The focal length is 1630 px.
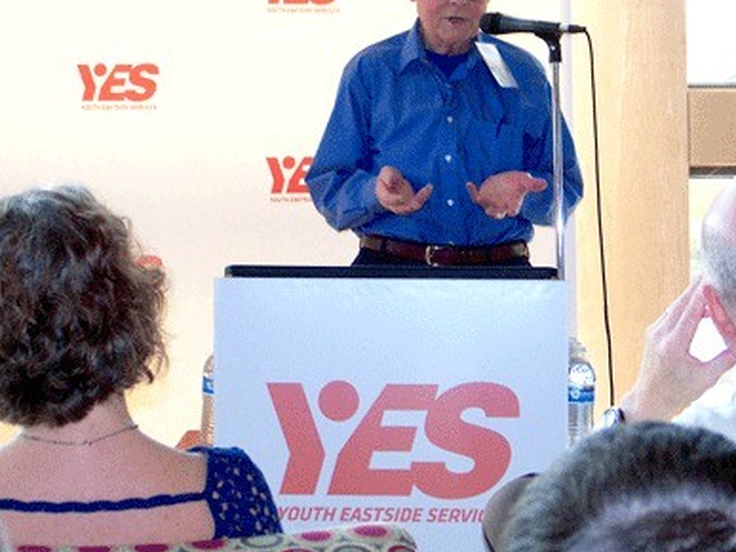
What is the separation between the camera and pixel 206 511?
1758 millimetres

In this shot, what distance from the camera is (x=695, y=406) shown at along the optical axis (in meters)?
2.00

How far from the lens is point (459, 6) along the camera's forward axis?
4.09 m

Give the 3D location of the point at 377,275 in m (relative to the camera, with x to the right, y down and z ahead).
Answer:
(0.02, 0.00, 2.82)

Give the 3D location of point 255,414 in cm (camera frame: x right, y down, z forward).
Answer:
(-19, 23, 277)

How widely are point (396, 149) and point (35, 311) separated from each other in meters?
2.32

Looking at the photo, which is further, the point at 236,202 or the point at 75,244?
the point at 236,202

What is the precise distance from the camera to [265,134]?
16.2 ft

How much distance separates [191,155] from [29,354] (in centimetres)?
308

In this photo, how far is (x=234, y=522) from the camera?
176 centimetres

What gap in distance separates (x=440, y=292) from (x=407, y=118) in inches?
54.5

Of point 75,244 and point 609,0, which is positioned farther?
point 609,0

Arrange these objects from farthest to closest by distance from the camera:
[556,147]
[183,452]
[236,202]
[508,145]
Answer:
[236,202] > [508,145] > [556,147] > [183,452]

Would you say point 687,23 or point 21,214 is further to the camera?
point 687,23

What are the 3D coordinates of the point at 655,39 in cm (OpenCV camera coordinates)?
(92, -76, 528)

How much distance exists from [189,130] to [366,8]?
649mm

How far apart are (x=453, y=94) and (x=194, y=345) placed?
1235mm

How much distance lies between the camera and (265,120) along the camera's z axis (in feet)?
16.2

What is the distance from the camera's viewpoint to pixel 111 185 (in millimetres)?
4899

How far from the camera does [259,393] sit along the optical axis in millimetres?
2766

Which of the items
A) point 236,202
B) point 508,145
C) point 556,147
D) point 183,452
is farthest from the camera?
point 236,202

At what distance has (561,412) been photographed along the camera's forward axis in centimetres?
281

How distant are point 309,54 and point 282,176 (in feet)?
1.23
